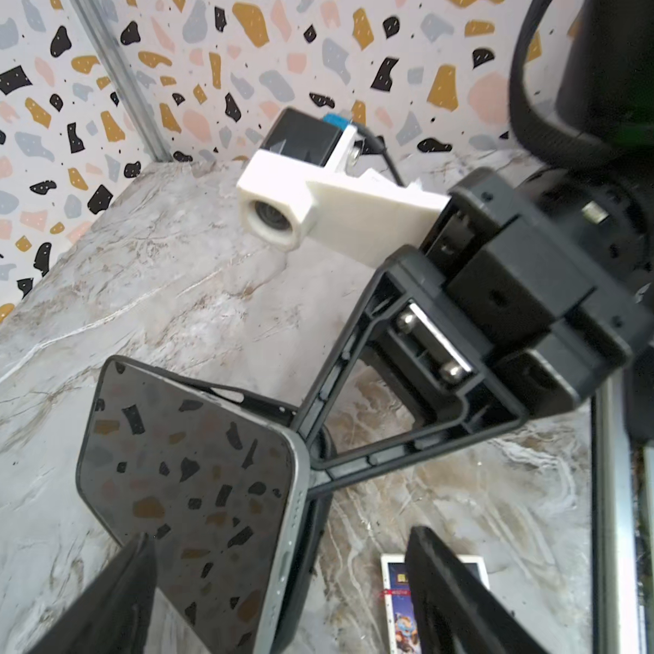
> Please estimate how far the phone near (194, 481) lies ahead of the gripper tips along its pointing axis. Give it in millimetres.
35
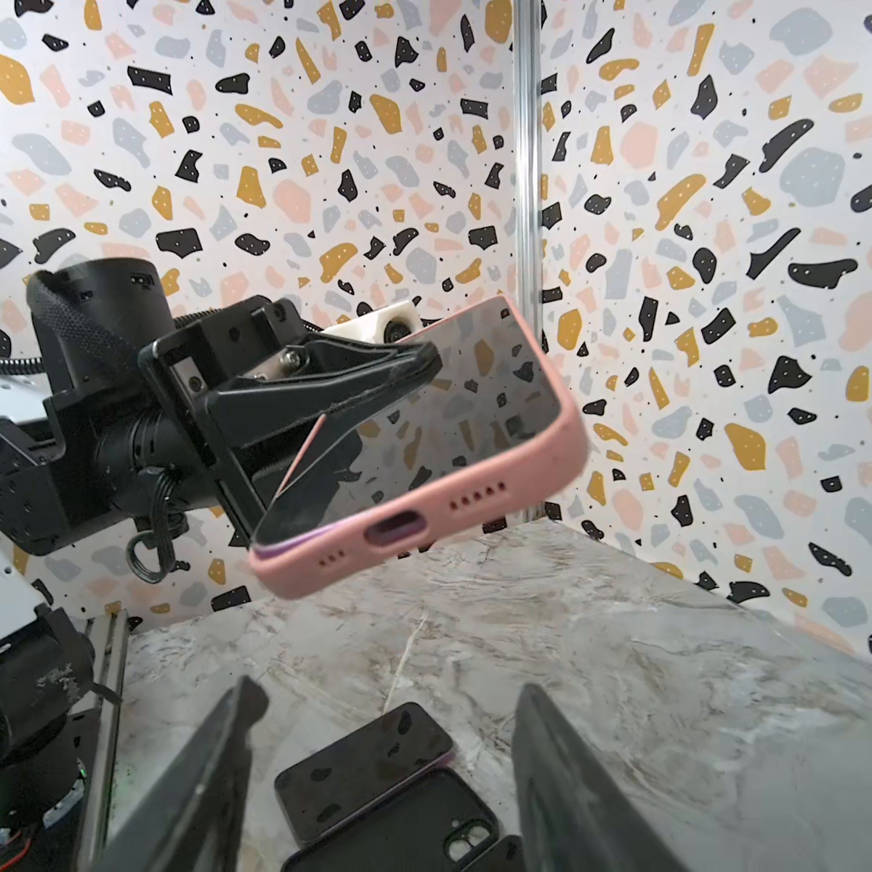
> Please estimate how far the pink phone case near (422, 522) lies ahead of the gripper tips along its pointing axis. Give it in millimetres.
13
